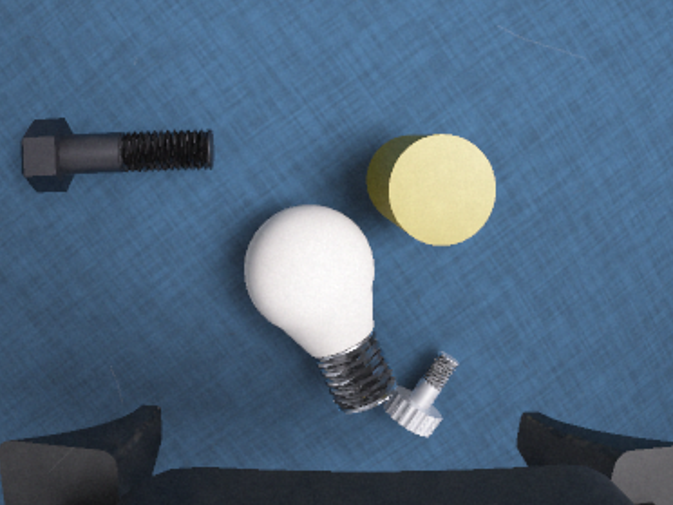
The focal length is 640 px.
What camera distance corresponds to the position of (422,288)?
26.4cm

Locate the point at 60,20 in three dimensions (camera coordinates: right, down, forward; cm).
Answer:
(-11.0, -9.5, 23.1)

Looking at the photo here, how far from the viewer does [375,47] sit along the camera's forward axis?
0.246m

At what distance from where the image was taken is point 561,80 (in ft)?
0.835

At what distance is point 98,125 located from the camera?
0.241 meters

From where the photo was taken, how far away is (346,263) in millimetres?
215

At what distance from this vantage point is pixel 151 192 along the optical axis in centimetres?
24.7

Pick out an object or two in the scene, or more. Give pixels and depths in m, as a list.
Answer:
- cylinder (433, 187): 0.205 m
- bolt (418, 400): 0.256 m
- bulb (322, 299): 0.213 m

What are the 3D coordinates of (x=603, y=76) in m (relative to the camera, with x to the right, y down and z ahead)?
(0.117, -0.075, 0.256)

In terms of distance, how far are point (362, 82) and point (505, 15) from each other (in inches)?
2.66

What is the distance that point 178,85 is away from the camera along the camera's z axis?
241 mm

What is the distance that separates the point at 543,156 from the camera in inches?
10.22
